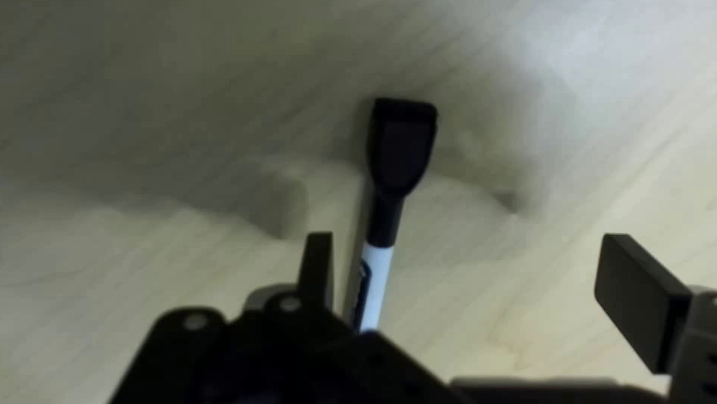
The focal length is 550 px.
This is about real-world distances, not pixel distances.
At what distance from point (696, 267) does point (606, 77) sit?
3.75 inches

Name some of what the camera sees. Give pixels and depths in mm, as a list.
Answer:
- marker (401, 148): 158 mm

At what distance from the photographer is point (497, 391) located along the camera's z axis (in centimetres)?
9.5

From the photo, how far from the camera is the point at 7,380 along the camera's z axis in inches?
7.45

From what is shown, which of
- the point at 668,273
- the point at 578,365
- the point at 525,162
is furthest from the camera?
the point at 578,365

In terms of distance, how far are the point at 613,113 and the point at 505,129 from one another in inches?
1.38

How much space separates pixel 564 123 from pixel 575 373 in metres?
0.117

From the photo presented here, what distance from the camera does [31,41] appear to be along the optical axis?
0.139 metres

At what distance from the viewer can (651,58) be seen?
0.544 feet

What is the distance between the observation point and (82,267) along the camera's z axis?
173mm

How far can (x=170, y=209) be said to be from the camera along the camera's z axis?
0.167m

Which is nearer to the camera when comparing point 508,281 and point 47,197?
point 47,197

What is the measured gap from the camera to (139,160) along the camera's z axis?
158 mm

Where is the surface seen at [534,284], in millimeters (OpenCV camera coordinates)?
(65, 31, 205)

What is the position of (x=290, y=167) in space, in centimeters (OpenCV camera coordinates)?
(-2.0, -1.0, 16.6)

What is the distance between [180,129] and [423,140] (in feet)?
0.226

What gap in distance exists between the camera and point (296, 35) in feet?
0.484

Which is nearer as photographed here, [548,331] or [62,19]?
[62,19]
